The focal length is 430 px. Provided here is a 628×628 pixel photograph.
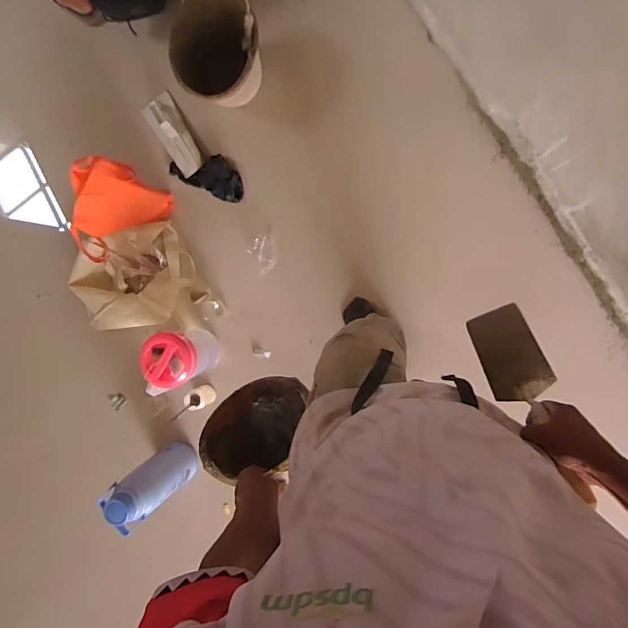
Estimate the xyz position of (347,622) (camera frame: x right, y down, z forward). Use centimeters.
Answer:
(1.9, 17.0, 23.7)

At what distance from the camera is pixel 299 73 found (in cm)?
141.9

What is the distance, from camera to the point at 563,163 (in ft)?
3.470

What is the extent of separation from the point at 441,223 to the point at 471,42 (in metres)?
0.486

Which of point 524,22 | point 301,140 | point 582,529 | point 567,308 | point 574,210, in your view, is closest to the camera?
point 582,529

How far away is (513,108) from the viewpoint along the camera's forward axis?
1.119 m

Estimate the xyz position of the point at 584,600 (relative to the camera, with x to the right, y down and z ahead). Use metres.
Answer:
(0.147, 0.155, 0.232)

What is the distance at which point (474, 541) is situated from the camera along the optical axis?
0.279 metres

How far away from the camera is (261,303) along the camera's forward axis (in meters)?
1.416

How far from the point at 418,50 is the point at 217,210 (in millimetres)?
802

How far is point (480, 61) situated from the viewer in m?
1.136

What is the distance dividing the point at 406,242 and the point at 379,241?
87 mm

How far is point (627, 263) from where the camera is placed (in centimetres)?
105.3

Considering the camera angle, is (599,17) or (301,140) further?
(301,140)

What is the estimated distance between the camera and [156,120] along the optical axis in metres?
1.402

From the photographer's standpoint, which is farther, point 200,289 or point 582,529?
point 200,289

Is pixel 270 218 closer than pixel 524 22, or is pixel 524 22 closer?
pixel 524 22

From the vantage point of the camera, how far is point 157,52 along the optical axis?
4.769 feet

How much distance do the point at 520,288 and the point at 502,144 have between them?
17.14 inches

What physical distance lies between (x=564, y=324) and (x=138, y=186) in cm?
136.2

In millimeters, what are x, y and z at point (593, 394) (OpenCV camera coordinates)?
(843, 244, 1291)

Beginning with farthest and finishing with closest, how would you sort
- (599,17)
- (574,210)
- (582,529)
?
(574,210) > (599,17) > (582,529)

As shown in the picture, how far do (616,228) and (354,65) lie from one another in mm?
914
